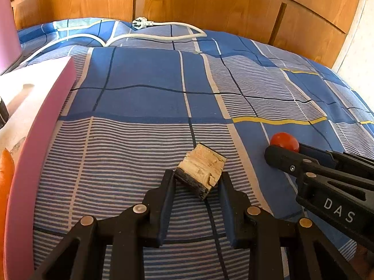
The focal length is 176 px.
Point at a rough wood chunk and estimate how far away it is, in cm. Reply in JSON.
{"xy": [200, 170], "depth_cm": 10.6}
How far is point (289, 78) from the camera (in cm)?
29.1
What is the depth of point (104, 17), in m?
0.312
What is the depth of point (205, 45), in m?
0.293
